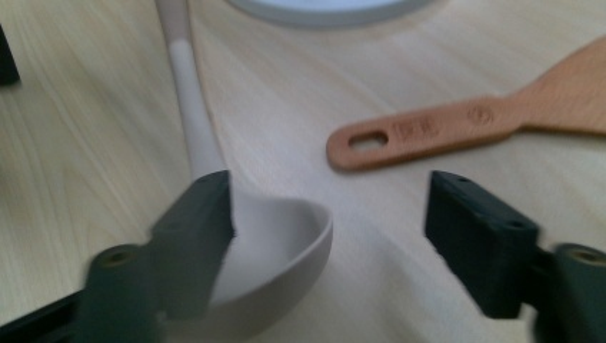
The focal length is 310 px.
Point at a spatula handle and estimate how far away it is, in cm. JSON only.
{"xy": [419, 133], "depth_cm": 15.0}
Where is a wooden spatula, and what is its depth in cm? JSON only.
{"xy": [558, 103], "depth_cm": 15.3}
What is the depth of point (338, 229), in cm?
14.0
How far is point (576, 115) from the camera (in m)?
0.150
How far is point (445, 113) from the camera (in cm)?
15.3
